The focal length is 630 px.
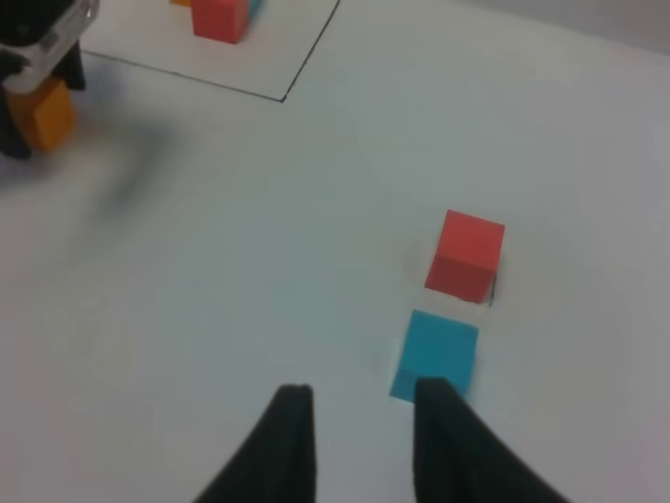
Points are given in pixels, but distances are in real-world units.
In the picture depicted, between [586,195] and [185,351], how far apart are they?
1.084ft

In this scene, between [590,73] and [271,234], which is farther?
[590,73]

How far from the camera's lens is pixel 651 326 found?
0.43 m

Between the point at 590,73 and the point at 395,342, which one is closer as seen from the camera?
the point at 395,342

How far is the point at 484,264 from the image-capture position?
0.41 metres

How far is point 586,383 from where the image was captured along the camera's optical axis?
1.300ft

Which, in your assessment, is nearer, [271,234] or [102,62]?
[271,234]

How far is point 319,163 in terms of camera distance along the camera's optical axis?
0.50m

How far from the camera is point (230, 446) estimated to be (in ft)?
1.16

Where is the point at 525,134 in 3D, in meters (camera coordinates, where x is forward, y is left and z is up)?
(0.543, -0.165, 0.103)

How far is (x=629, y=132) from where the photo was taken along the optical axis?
1.827ft

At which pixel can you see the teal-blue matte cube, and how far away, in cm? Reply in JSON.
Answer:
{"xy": [437, 357], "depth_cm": 36.1}

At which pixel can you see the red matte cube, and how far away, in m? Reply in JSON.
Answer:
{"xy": [466, 257], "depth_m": 0.407}

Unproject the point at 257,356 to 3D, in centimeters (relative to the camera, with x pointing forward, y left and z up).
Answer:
(38.9, 4.7, -6.2)

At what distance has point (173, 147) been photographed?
0.50 metres

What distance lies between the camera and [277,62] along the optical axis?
57.9 centimetres

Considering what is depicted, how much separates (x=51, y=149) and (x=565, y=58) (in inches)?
18.71

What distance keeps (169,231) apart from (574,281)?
0.29 metres

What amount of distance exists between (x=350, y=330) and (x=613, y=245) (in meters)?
0.21
